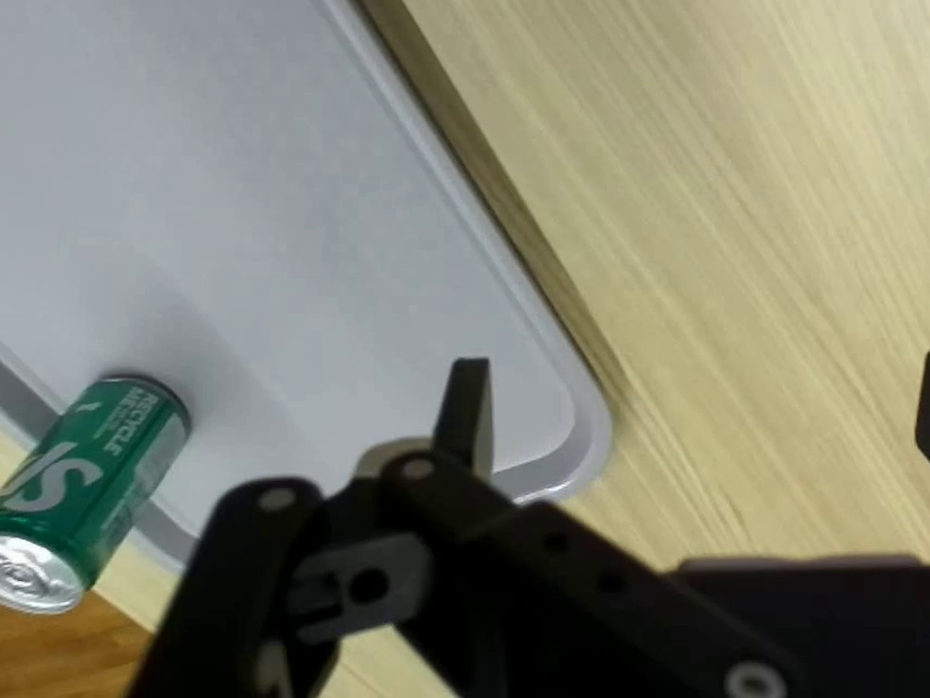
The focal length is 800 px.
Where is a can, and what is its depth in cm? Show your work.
Pixel: (75, 492)
Edges: (31, 453), (127, 536)
Apparent size = √((127 − 31)² + (536 − 453)²) = 127 px
Actual size ≈ 5.6 cm
Depth = focal length × actual size ÷ apparent size = 800 × 5.6 ÷ 127 = 35.3 cm
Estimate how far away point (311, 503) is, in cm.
10.5
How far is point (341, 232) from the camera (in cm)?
35.7
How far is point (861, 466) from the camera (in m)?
0.407
